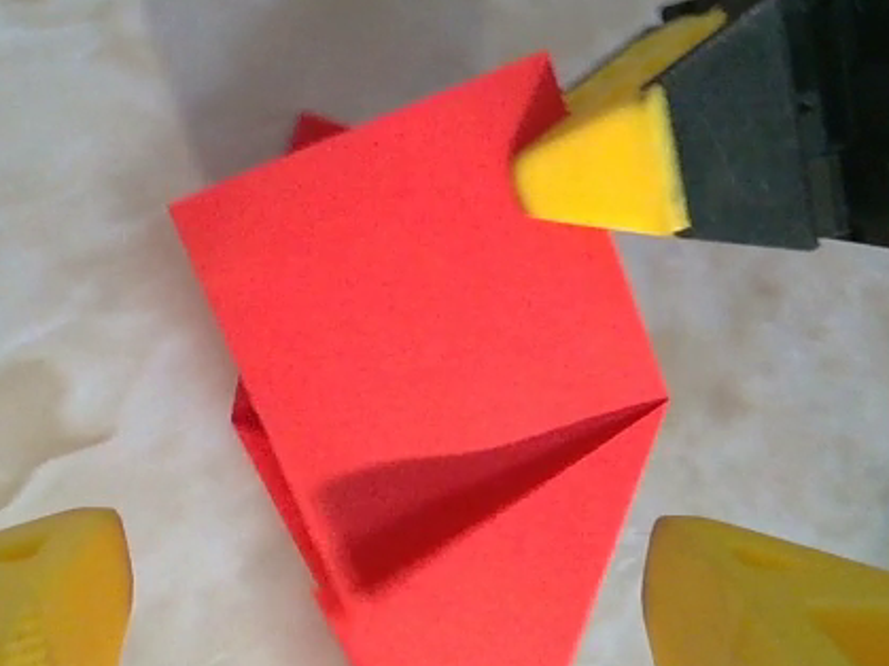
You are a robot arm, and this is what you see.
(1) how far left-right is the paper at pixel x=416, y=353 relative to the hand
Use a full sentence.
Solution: The lateral move that lines the hand up with the paper at pixel x=416, y=353 is 0.7 cm right.
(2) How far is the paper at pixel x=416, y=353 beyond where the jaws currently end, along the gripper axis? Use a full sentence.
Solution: In the gripper's forward direction, the gap from the tips to the paper at pixel x=416, y=353 measures 9.7 cm.
